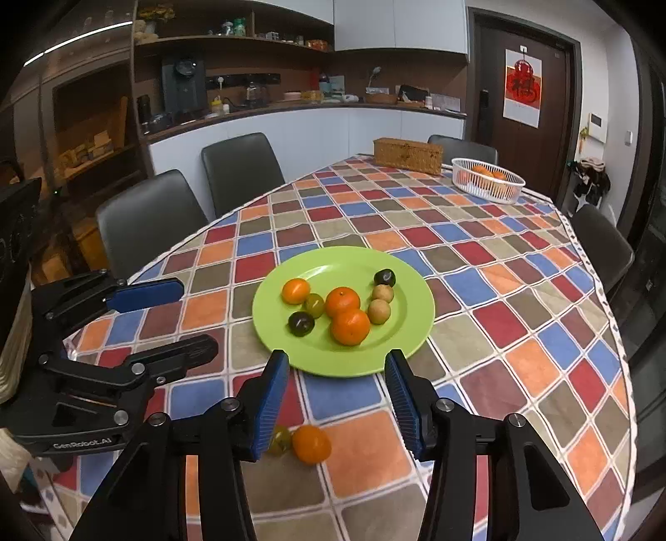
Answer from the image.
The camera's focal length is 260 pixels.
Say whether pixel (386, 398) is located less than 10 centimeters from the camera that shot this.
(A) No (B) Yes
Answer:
(A) No
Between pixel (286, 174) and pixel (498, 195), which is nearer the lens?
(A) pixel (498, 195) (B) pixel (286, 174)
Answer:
(A) pixel (498, 195)
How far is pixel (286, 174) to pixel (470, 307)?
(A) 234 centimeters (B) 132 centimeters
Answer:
(B) 132 centimeters
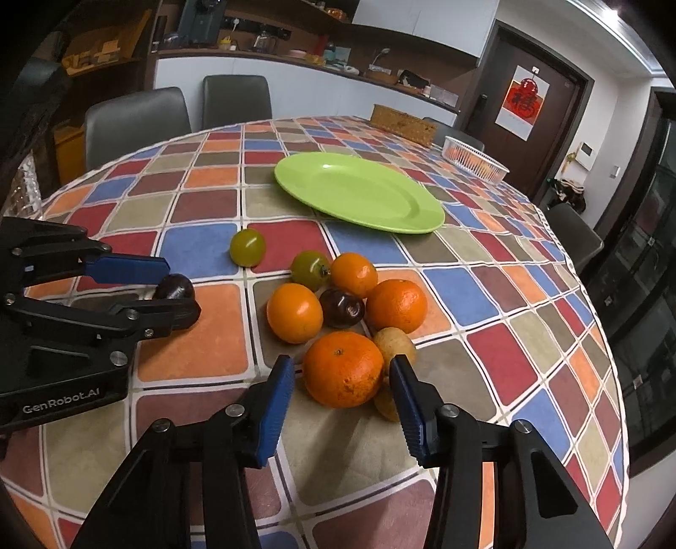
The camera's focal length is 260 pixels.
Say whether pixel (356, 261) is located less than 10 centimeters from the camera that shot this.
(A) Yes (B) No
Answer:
(B) No
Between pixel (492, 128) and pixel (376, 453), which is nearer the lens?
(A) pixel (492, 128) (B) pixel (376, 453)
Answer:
(B) pixel (376, 453)
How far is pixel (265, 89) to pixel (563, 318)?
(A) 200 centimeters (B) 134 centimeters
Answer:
(B) 134 centimeters
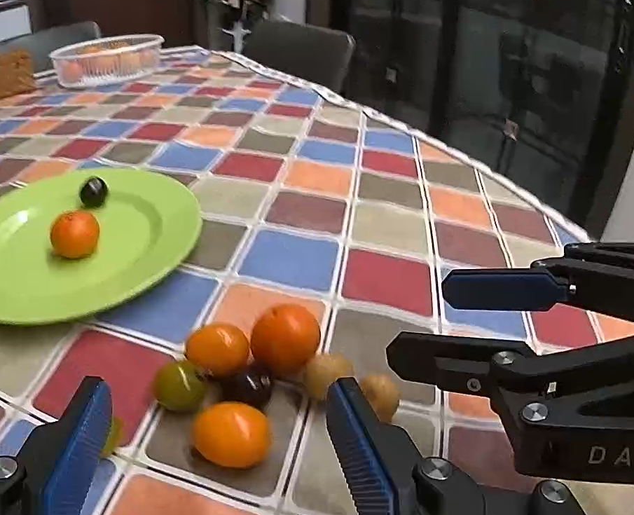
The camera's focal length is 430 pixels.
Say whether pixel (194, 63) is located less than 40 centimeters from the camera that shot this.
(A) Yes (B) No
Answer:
(B) No
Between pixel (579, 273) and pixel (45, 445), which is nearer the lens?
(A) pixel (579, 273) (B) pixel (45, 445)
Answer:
(B) pixel (45, 445)
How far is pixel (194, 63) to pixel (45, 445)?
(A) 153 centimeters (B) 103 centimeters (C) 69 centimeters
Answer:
(B) 103 centimeters
